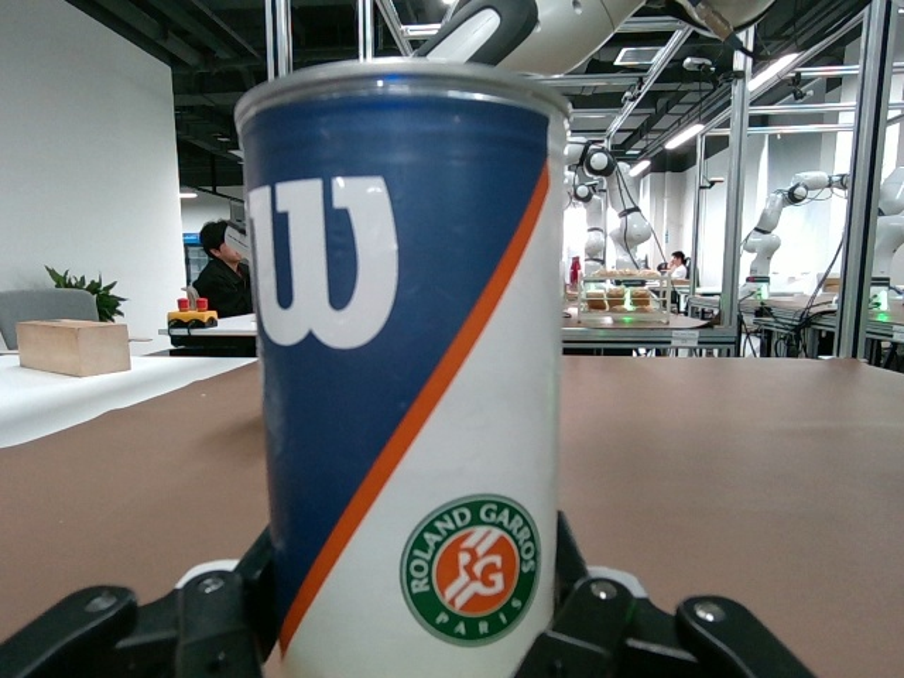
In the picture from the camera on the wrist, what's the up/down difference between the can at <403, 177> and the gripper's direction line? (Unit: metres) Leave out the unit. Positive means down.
-0.096
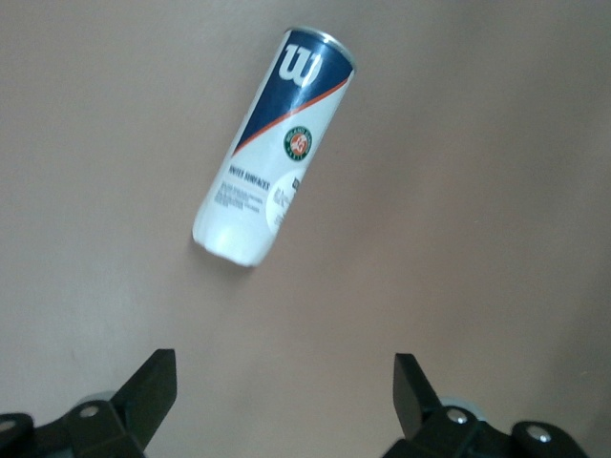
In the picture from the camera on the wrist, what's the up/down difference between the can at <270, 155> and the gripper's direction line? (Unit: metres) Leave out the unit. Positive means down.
-0.115
